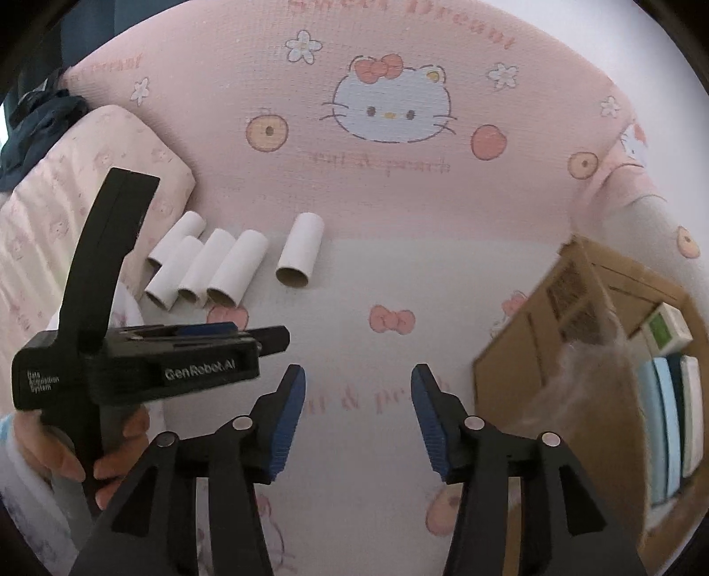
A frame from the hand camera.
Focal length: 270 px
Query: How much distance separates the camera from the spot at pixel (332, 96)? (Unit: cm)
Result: 30.9cm.
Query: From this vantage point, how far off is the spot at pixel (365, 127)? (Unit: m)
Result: 0.345m.
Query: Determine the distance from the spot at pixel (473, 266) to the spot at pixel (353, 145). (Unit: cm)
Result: 25.3cm.
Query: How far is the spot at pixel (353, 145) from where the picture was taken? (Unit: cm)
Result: 36.1cm.
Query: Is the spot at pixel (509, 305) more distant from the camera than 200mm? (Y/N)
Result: Y.
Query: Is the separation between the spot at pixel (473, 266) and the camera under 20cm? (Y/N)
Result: N.
